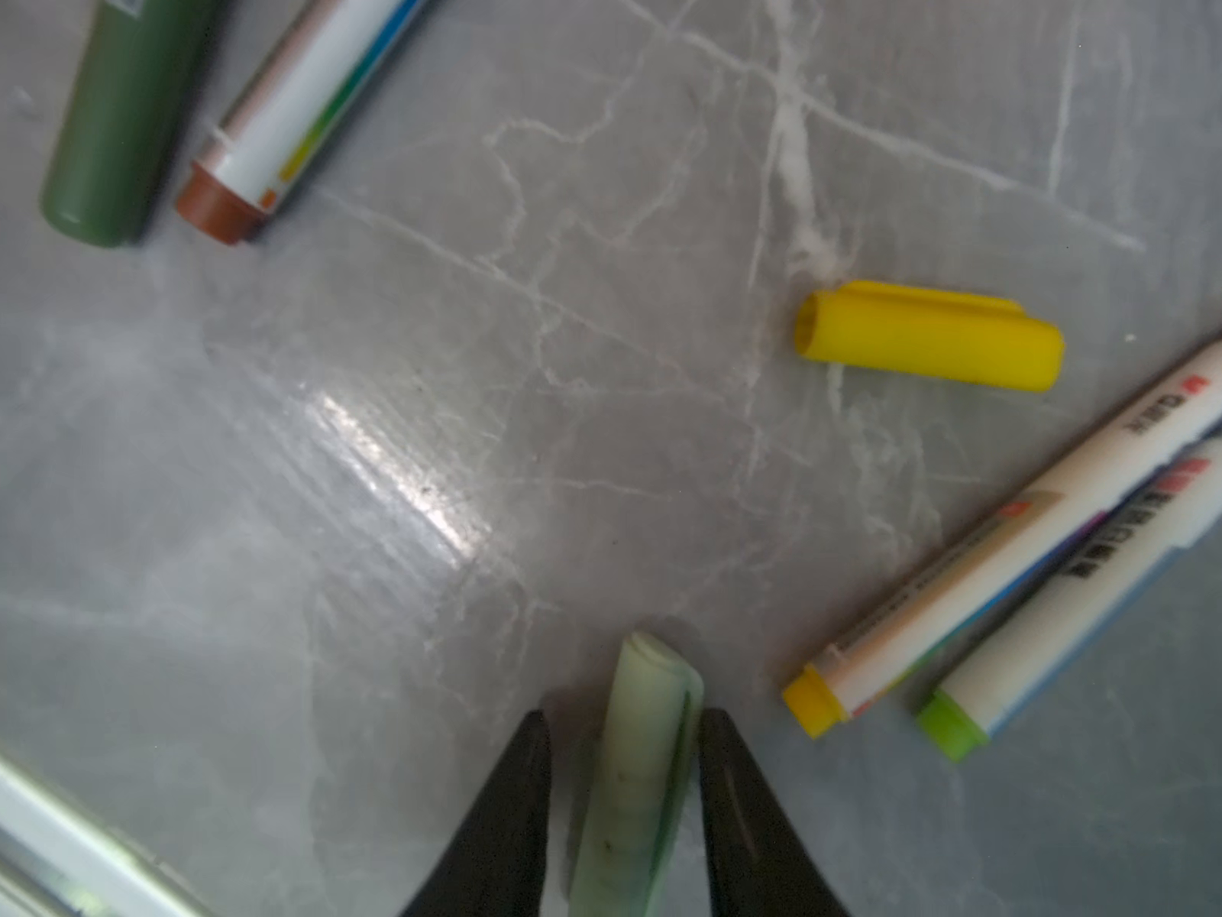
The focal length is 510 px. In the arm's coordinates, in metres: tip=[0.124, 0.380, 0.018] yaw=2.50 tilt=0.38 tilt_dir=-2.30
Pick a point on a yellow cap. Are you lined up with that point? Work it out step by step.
Yellow cap: pixel (879, 326)
Spot straight below the gripper: (620, 737)
Offset right in the picture: about 0.041 m
Offset up in the picture: about 0.068 m
Picture right, in the arm's axes = (cos(yaw), sin(yaw)) = (cos(2.50), sin(2.50)) = (-0.801, 0.598)
Picture up, in the arm's axes = (-sin(yaw), cos(yaw)) = (-0.598, -0.801)
Move = offset right * picture right + offset up * picture up = 0.041 * (-0.801, 0.598) + 0.068 * (-0.598, -0.801) = (-0.074, -0.030) m
New position = tip + move = (0.124, 0.380) + (-0.074, -0.030) = (0.050, 0.350) m
Length of the move = sqrt((-0.074)^2 + (-0.030)^2) = 0.080 m
Lined up (within 0.02 m)? 0.080 >= 0.02, so no
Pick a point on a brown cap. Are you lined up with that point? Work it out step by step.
Brown cap: pixel (222, 215)
Spot straight below the gripper: (620, 737)
Offset right in the picture: about -0.060 m
Offset up in the picture: about 0.084 m
Picture right, in the arm's axes = (cos(yaw), sin(yaw)) = (cos(2.50), sin(2.50)) = (-0.801, 0.598)
Picture up, in the arm's axes = (-sin(yaw), cos(yaw)) = (-0.598, -0.801)
Move = offset right * picture right + offset up * picture up = -0.060 * (-0.801, 0.598) + 0.084 * (-0.598, -0.801) = (-0.002, -0.103) m
New position = tip + move = (0.124, 0.380) + (-0.002, -0.103) = (0.122, 0.277) m
Length of the move = sqrt((-0.002)^2 + (-0.103)^2) = 0.103 m
Lined up (within 0.02 m)? 0.103 >= 0.02, so no
